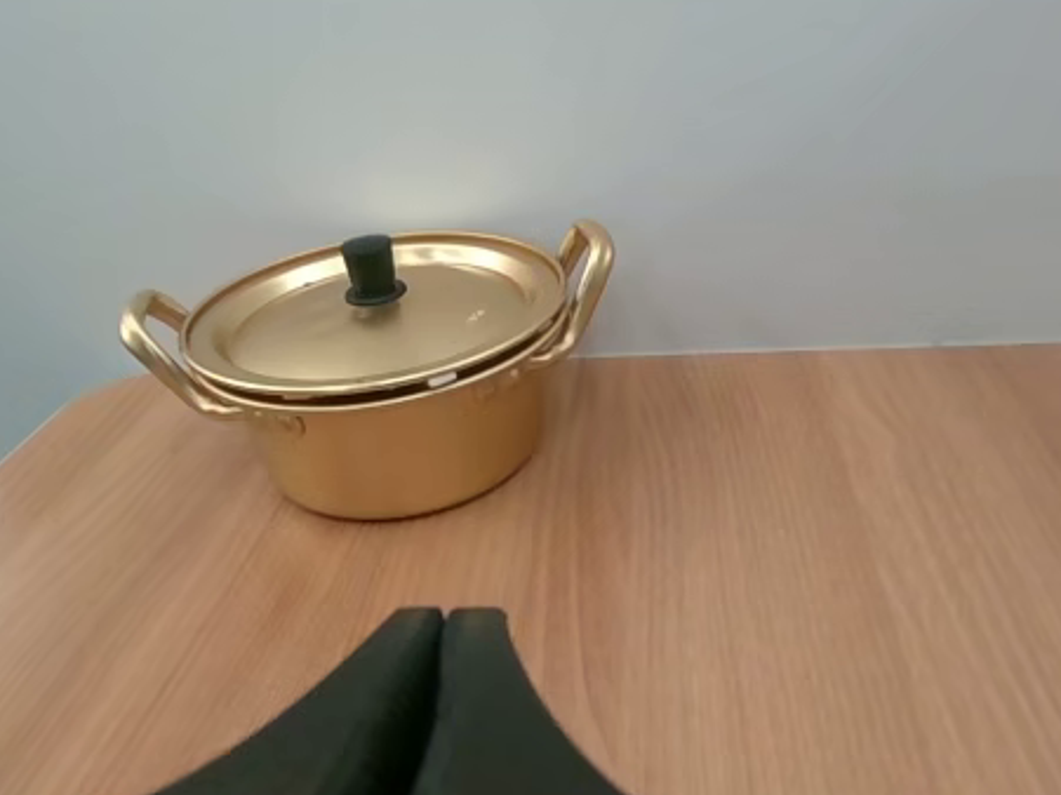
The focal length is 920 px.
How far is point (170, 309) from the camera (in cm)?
40.8
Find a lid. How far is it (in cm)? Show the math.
Pixel: (372, 311)
Opposite edges: (185, 335), (564, 294)
Size in the image = sqrt((564 - 185)^2 + (335 - 294)^2) = 381 px
True size ≈ 16.4 cm
Depth = focal length * true size / size in the image = 920 * 16.4 / 381 = 39.6 cm
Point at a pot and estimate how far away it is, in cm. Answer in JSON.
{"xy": [386, 393], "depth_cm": 33.9}
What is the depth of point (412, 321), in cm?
38.2
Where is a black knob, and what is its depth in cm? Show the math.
Pixel: (368, 252)
Opposite edges: (370, 235), (377, 305)
Size in the image = sqrt((377 - 370)^2 + (305 - 235)^2) = 70 px
True size ≈ 3.0 cm
Depth = focal length * true size / size in the image = 920 * 3.0 / 70 = 39.4 cm
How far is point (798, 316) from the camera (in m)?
0.476
